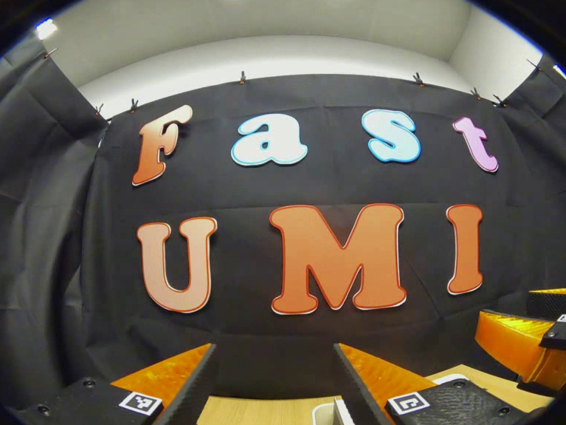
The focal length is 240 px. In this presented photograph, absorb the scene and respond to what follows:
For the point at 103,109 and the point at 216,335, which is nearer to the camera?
the point at 216,335

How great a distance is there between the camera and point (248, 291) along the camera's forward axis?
59.7 cm

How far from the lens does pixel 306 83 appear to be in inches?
31.86

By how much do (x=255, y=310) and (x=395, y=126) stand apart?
824mm

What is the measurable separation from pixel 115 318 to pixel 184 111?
0.929 m

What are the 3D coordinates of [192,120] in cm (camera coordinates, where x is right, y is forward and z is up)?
(-33.5, 78.9, 40.7)

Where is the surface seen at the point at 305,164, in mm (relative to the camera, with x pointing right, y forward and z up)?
(67, 691, 165)

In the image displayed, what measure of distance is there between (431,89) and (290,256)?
1.041m

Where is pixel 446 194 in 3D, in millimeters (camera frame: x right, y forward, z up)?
(533, 633, 82)

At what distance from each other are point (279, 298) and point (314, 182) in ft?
1.240

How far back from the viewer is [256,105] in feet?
2.585

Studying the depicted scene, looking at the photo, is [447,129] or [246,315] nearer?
[246,315]

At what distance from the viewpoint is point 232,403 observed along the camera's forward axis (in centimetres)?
51.4

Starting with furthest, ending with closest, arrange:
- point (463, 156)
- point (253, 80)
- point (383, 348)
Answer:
point (253, 80), point (463, 156), point (383, 348)

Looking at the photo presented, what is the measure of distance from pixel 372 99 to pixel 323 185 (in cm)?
48.4

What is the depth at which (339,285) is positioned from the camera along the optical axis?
22.70 inches

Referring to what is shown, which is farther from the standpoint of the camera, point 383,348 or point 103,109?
point 103,109

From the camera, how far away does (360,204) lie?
2.095ft

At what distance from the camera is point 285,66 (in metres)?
0.881

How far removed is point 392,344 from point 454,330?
0.255 metres

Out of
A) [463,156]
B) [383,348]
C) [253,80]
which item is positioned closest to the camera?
[383,348]

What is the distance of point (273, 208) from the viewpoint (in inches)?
25.61

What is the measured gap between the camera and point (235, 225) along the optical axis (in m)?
0.648
